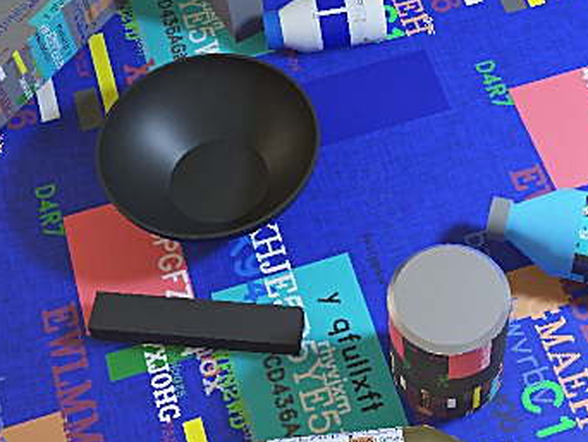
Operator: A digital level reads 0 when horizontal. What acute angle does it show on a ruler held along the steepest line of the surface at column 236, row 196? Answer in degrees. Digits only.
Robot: 0
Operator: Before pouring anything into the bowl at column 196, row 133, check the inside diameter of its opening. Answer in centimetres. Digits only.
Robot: 15
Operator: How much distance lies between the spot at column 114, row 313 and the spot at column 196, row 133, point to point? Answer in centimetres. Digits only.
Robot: 16
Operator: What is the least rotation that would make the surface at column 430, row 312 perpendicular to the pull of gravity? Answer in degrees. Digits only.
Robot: 0
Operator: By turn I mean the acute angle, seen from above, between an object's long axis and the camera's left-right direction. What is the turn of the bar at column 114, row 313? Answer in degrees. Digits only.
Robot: 8
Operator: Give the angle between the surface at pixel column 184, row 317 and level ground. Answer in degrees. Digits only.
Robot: 0
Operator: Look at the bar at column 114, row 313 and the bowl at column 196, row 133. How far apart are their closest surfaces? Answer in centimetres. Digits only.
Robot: 4
